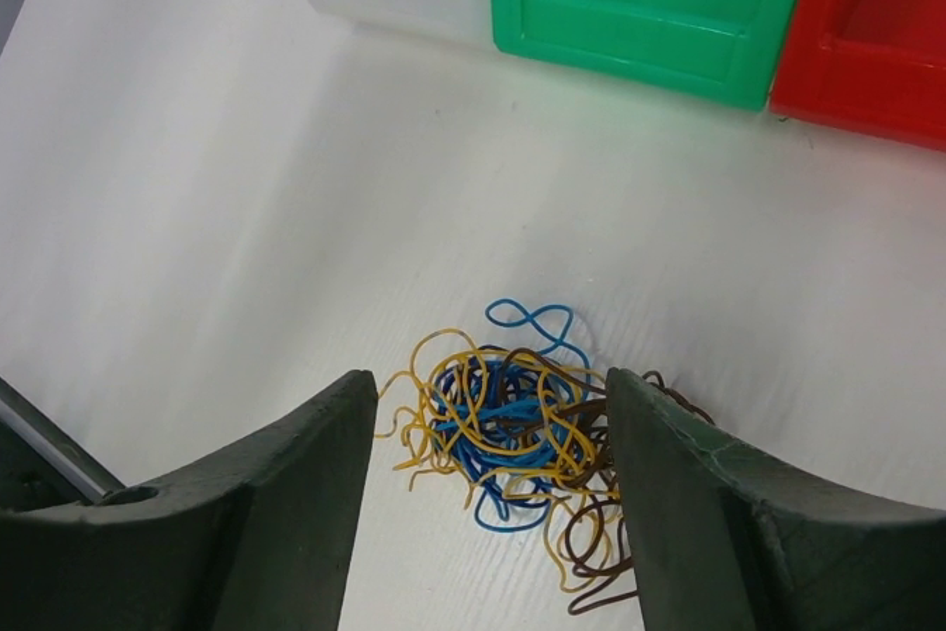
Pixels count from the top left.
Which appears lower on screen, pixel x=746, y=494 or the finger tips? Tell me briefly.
In the 2D image, pixel x=746, y=494 appears lower than the finger tips.
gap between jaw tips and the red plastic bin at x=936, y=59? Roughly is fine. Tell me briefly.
17cm in a straight line.
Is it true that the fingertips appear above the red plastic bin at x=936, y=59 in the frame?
No.
